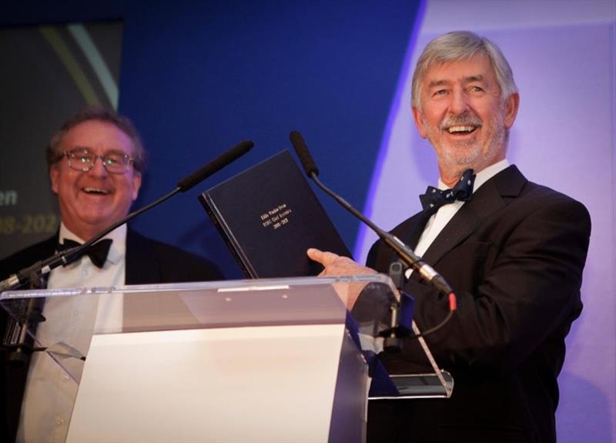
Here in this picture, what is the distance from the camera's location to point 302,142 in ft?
8.32

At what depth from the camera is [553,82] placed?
3.53 metres

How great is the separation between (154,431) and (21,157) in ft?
8.93

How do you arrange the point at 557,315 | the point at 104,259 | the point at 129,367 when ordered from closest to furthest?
1. the point at 129,367
2. the point at 557,315
3. the point at 104,259

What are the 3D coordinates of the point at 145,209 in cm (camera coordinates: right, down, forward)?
(-43, -3, 242)

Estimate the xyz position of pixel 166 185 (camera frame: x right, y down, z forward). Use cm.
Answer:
(-61, -16, 394)

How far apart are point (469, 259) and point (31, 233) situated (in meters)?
2.32

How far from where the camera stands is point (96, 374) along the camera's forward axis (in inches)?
73.0

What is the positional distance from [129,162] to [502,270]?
194 centimetres

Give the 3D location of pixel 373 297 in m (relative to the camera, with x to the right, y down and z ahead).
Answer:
(0.13, 0.15, 1.78)

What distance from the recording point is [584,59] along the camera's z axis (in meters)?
3.51

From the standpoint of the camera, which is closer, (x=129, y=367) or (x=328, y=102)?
(x=129, y=367)

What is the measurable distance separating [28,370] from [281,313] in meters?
1.92

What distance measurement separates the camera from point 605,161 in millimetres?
3385

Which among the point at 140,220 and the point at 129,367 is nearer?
the point at 129,367

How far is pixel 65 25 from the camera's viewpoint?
4.27 meters

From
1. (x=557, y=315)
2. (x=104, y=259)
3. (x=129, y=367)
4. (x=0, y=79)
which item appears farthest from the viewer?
(x=0, y=79)

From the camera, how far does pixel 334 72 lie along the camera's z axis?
382 centimetres

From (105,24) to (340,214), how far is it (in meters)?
1.50

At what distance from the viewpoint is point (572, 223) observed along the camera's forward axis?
2473 millimetres

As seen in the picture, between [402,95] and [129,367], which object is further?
[402,95]

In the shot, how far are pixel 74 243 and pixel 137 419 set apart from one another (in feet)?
6.35

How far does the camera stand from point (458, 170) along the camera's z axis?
9.87 ft
